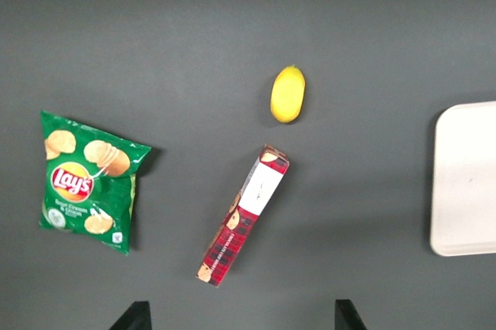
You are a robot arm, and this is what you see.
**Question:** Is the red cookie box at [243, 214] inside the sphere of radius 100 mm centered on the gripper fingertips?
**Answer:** no

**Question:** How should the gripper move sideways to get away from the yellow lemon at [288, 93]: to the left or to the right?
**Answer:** left

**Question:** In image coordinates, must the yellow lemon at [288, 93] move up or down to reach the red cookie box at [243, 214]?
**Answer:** down

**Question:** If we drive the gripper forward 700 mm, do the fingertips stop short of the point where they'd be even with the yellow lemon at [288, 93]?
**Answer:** no

